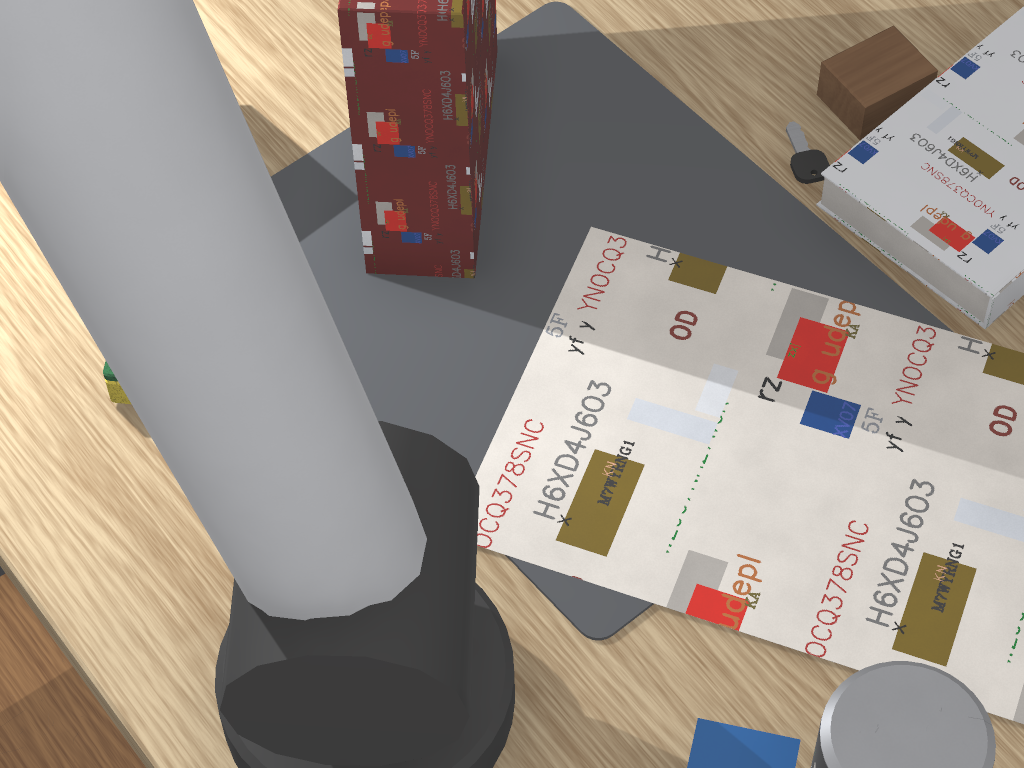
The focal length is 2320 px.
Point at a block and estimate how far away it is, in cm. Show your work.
Location: (873, 80)
Edge pixels: (830, 109), (911, 43)
Apparent span = √((911 − 830)² + (109 − 43)²) = 104 px
True span ≈ 5.8 cm
Distance from the camera = focal length × true span ÷ apparent span = 2320 × 5.8 ÷ 104 = 129.4 cm
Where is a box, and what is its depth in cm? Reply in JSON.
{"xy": [419, 128], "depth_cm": 115.2}
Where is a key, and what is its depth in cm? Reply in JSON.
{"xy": [805, 157], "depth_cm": 129.5}
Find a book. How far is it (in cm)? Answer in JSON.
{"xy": [948, 180], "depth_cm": 125.4}
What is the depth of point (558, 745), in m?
1.098
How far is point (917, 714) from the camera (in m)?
0.984
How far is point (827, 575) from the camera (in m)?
1.145
